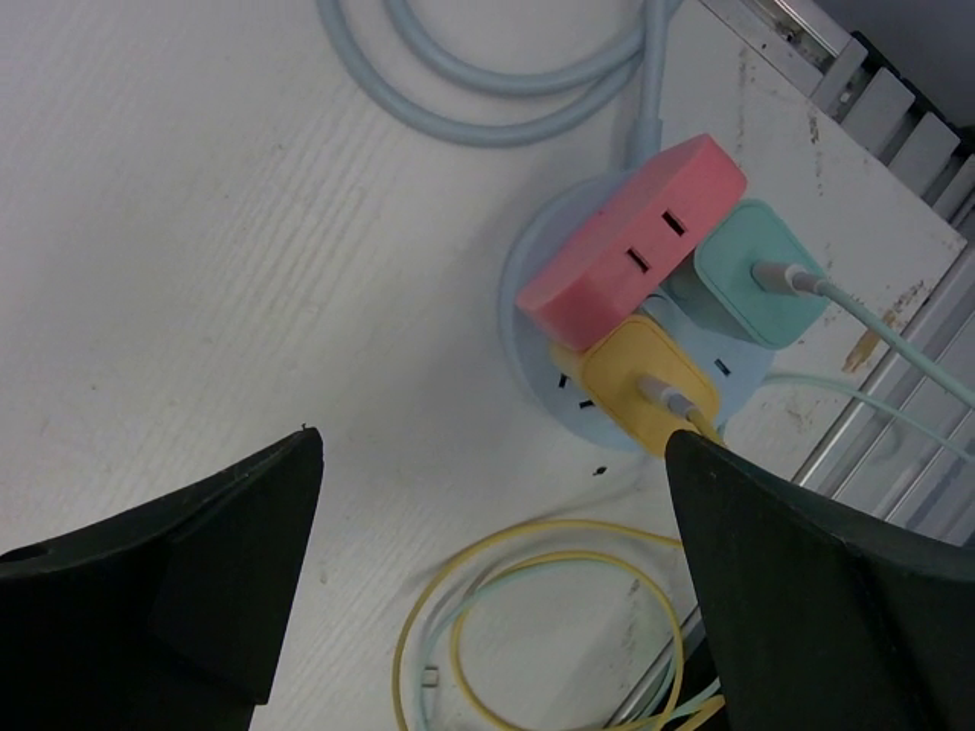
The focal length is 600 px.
Suppose the image is mirrored top-to-bottom; is the pale-blue round socket hub seen at column 567, row 212 then positioned higher in it than the yellow cube socket seen at column 637, row 349?
=> no
Turn the image a quarter turn counterclockwise. Which of the yellow cube socket seen at column 637, row 349 or the pale-blue round socket hub seen at column 567, row 212 would then be further left?
=> the pale-blue round socket hub
